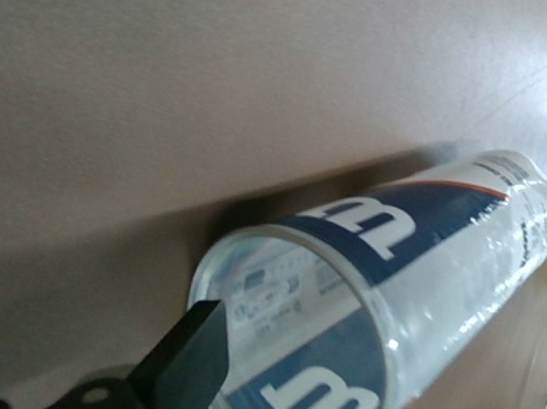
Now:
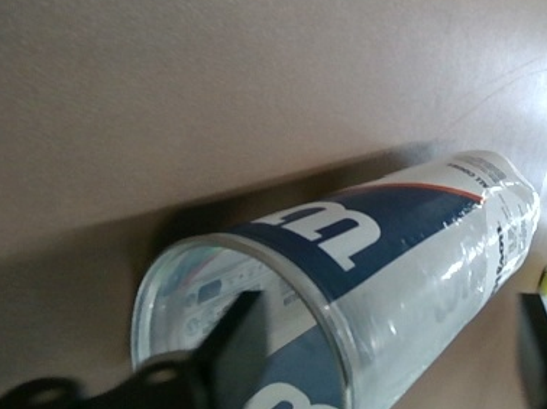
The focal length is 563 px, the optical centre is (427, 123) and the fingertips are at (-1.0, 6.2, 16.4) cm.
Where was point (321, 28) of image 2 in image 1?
[358, 34]
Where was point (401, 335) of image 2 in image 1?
[435, 321]
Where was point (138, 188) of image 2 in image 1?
[197, 183]
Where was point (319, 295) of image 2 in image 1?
[363, 281]
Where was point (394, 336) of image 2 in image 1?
[429, 321]
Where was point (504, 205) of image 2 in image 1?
[528, 203]
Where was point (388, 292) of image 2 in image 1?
[423, 281]
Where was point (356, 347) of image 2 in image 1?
[397, 330]
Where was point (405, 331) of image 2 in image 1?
[439, 318]
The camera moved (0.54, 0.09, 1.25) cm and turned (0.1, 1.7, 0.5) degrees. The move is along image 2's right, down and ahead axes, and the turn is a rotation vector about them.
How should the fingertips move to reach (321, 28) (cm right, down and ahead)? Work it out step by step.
In image 1: (358, 34)
Lens distortion: small
With the camera's turn undone = (358, 34) rotated by (-0.1, -1.7, -0.5) degrees = (340, 35)
Parallax in x = 340 − 321 = 19 px
Pixels from centre = 340 − 427 = -87 px
Depth = (focal length × move right − pixels from centre × move ahead) / parallax = (563 × 0.54 − (-87) × 1.25) / 19 = (304.02 − (-108.75)) / 19 = 412.77 / 19 = 21.7 cm
Right of the camera = (x − centre x) × depth / focal length = (321 − 427) × 21.7 / 563 = -4.1 cm
Down from the camera = (y − centre y) × depth / focal length = (28 − 123) × 21.7 / 563 = -3.7 cm
From the fingertips = (right, down, depth) − fingertips = (-4.1, -3.7, 21.7) − (-1.0, 6.2, 16.4) = (-3.1, -9.9, 5.3) cm
If I closed now, would that point be between the fingertips? no
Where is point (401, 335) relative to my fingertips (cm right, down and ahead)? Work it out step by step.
In image 1: (435, 321)
Lens distortion: small
With the camera's turn undone = (435, 321) rotated by (-0.1, -1.7, -0.5) degrees = (420, 322)
Parallax in x = 420 − 401 = 19 px
Pixels from centre = 420 − 427 = -7 px
Depth = (focal length × move right − pixels from centre × move ahead) / parallax = (563 × 0.54 − (-7) × 1.25) / 19 = (304.02 − (-8.75)) / 19 = 312.77 / 19 = 16.5 cm
Right of the camera = (x − centre x) × depth / focal length = (401 − 427) × 16.5 / 563 = -0.8 cm
Down from the camera = (y − centre y) × depth / focal length = (335 − 123) × 16.5 / 563 = 6.2 cm
From the fingertips = (right, down, depth) − fingertips = (-0.8, 6.2, 16.5) − (-1.0, 6.2, 16.4) = (0.2, 0.0, 0.1) cm
If I closed now, would that point be between the fingertips? yes
